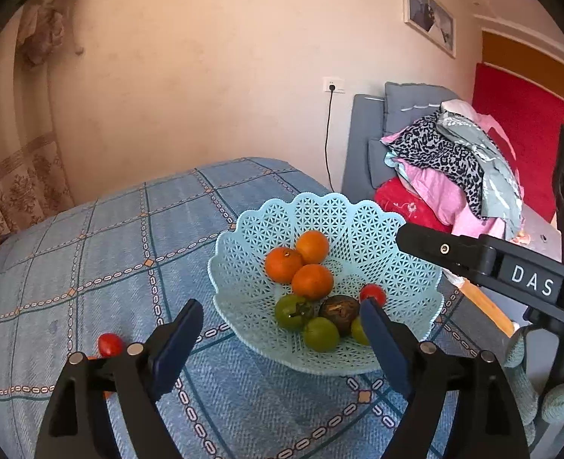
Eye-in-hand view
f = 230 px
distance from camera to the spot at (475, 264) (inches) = 2.7
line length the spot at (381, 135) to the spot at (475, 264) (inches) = 62.0
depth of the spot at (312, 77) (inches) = 43.8
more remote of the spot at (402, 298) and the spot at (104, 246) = spot at (104, 246)
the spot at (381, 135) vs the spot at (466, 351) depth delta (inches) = 47.8
